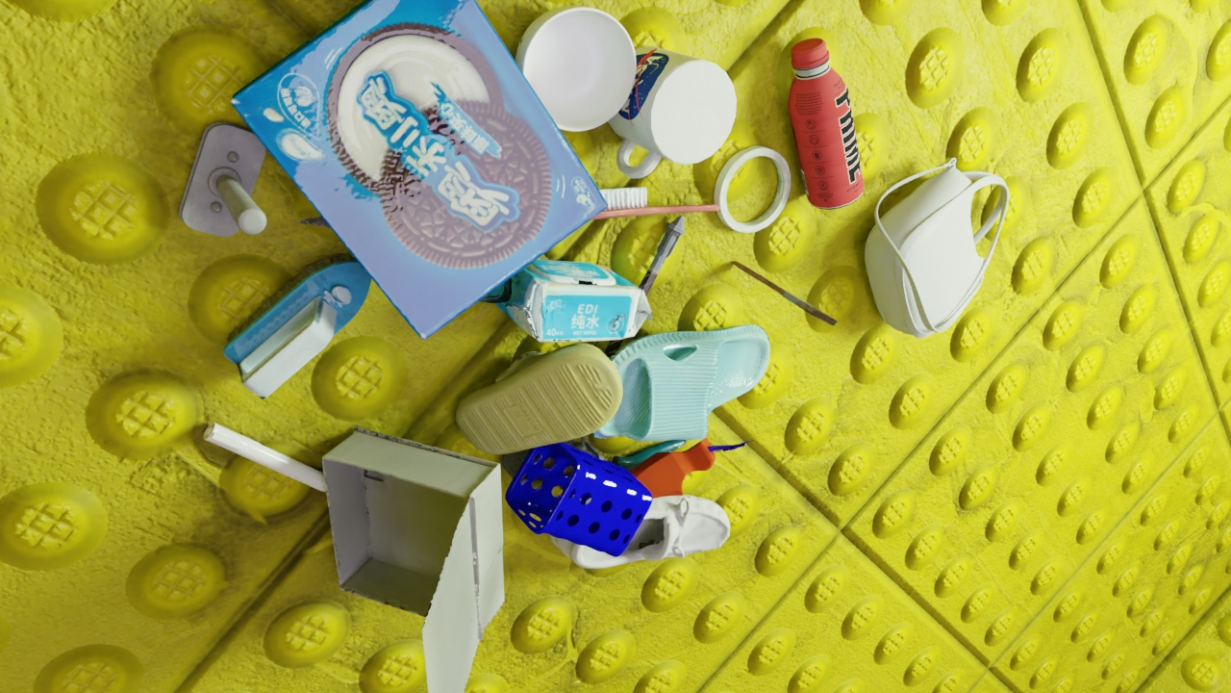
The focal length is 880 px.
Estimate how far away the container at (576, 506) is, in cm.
91.0
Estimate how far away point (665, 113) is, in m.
0.774
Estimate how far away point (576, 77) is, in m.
0.749
